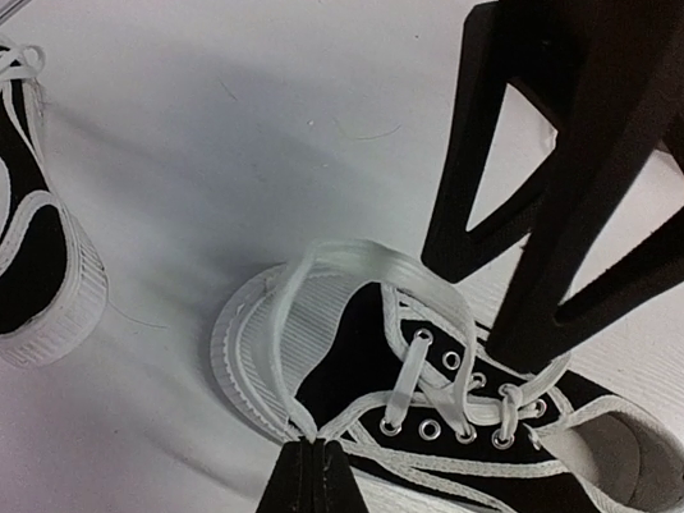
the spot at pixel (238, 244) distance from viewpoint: 23.1 centimeters
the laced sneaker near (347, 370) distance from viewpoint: 17.7 centimeters
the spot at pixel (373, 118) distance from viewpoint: 28.2 centimeters
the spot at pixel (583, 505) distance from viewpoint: 14.1 centimeters
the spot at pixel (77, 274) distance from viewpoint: 16.9 centimeters
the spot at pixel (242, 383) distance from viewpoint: 17.0 centimeters
